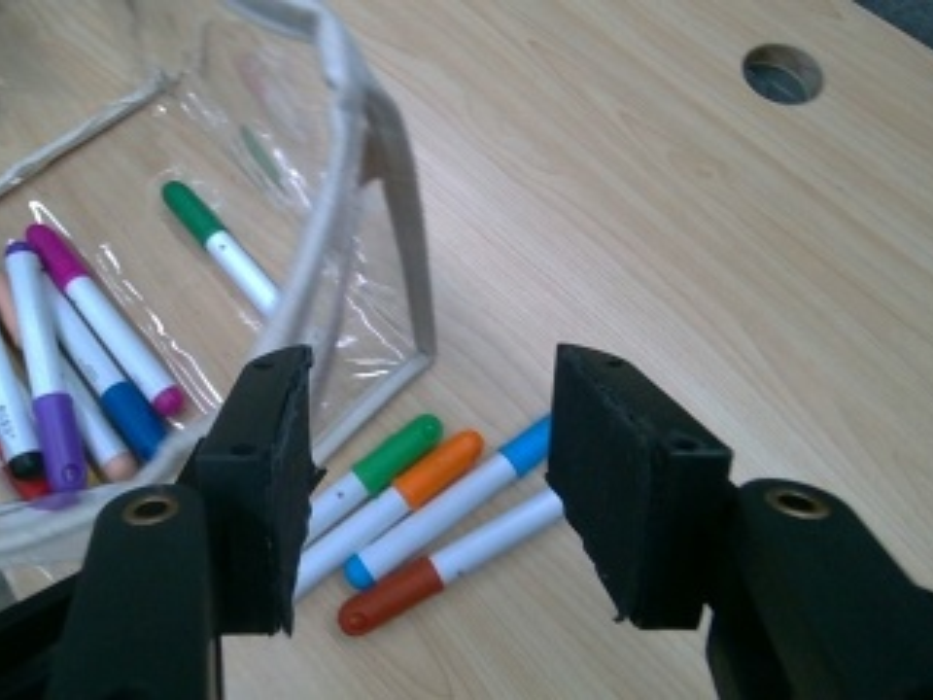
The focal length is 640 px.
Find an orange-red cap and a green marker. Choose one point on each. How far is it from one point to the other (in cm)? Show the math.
Orange-red cap: at (450, 459), depth ~ 29.1 cm
Green marker: at (415, 438), depth ~ 29.4 cm
Gap across the image ~ 1.8 cm
Depth gap = 29.4 - 29.1 = 0.3 cm
Straight-line distance = sqrt(gap across the image**2 + depth gap**2) = sqrt(1.8**2 + 0.3**2) = 1.8 cm
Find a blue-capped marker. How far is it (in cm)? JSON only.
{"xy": [514, 459], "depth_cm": 29.1}
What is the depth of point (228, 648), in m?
0.276
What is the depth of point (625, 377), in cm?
8.9
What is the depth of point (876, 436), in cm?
31.0
